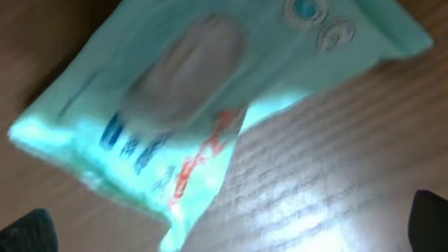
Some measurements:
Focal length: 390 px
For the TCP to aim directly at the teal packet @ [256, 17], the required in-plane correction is 1.1 centimetres right and 4.3 centimetres up.
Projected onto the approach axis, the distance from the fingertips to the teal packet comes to 4.6 centimetres.
